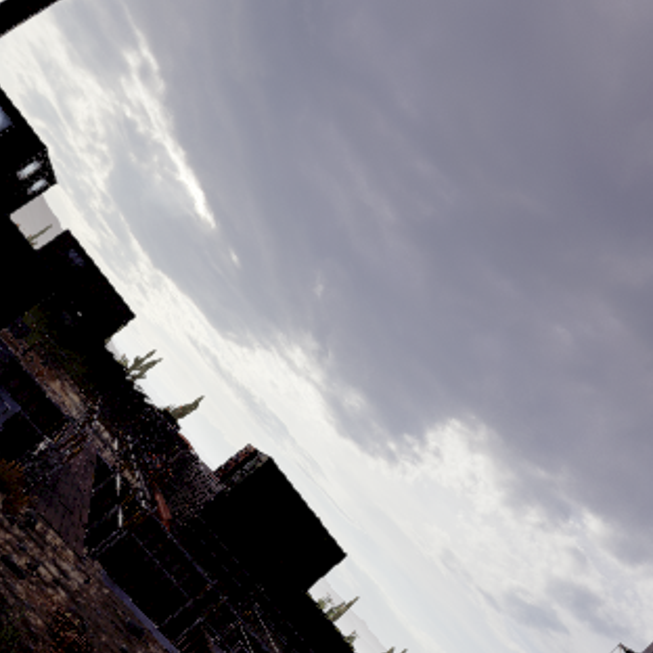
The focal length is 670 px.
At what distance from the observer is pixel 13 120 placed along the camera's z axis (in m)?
23.6

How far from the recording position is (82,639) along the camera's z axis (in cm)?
766

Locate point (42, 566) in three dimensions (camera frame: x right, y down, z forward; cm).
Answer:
(-389, 331, 864)

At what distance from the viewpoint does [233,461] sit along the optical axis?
33513 mm

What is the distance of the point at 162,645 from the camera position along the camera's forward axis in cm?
1095

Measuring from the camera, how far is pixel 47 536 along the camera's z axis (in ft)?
32.4

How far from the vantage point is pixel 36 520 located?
988 cm

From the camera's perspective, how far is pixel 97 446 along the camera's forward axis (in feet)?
79.7

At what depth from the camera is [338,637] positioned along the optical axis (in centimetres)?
3115

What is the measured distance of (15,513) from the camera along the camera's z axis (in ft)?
30.0
